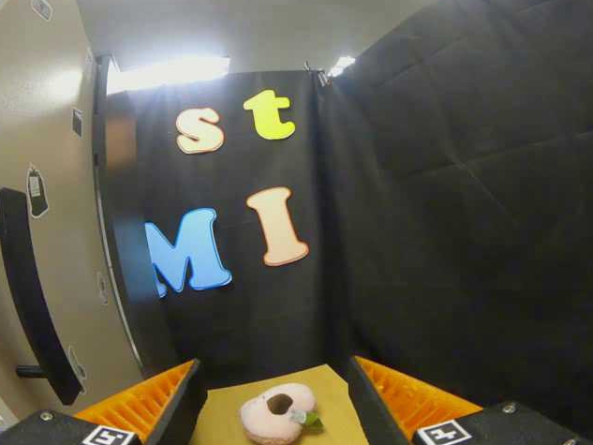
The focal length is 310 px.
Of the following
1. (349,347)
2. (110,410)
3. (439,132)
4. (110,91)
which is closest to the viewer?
(110,410)

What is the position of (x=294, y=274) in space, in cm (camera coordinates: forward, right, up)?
(101.3, -0.5, -20.0)

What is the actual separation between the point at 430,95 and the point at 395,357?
0.930m

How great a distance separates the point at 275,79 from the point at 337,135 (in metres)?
0.453

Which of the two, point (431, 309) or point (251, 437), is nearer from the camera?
point (251, 437)

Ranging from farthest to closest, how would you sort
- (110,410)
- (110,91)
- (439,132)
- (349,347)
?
(349,347)
(439,132)
(110,91)
(110,410)

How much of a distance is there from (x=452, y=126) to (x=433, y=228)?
0.331m

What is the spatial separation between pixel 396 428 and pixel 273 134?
117.1 cm

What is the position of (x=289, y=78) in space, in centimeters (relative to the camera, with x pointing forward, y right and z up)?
(123.8, -2.4, 75.4)

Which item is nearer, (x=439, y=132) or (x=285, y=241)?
(x=439, y=132)

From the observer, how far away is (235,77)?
118.5 cm

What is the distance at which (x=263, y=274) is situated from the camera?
0.986 m

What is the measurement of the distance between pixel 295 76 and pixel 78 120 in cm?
115.4

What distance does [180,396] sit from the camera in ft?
0.341

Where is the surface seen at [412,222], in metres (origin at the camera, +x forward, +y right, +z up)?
(0.849, 0.347, 0.001)

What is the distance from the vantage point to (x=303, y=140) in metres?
1.160

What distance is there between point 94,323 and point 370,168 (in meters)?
0.935

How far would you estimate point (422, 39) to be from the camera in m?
0.743

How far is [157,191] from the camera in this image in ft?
3.149

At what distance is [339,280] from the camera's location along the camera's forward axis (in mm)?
1045

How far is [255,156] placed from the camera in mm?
1095

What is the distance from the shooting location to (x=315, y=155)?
1.151m
